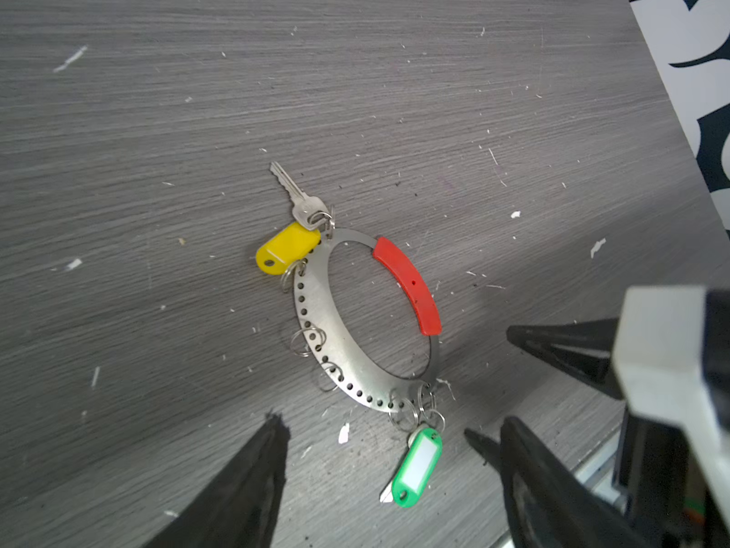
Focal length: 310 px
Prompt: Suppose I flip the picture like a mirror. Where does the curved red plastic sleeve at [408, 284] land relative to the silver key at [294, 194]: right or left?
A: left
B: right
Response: A: left

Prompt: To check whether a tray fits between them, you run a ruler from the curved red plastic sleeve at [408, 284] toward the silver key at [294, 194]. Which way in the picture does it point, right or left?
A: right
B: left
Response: B: left

